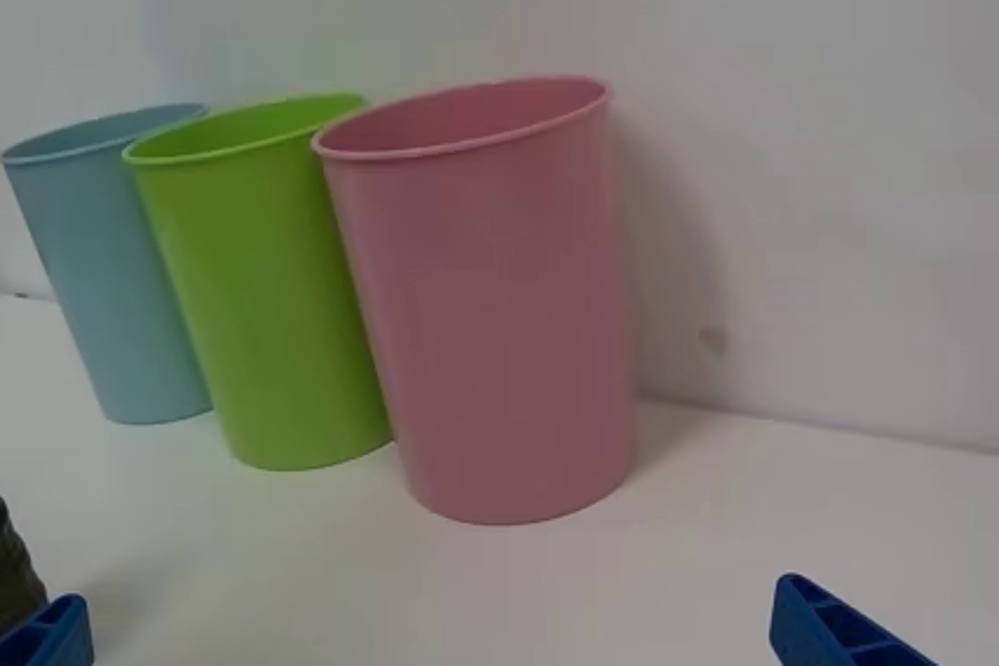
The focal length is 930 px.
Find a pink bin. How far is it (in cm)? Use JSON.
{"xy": [488, 263], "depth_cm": 45.4}
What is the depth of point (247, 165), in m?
0.53
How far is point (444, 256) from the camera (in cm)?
45.4
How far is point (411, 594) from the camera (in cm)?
49.0
